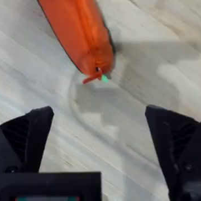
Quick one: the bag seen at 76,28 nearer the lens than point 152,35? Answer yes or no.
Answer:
Yes
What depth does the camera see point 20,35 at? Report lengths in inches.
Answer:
15.0
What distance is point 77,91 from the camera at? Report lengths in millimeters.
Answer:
400
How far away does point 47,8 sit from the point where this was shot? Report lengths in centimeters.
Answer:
32.4
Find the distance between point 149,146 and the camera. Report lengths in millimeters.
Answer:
419
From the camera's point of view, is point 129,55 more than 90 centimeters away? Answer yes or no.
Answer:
No
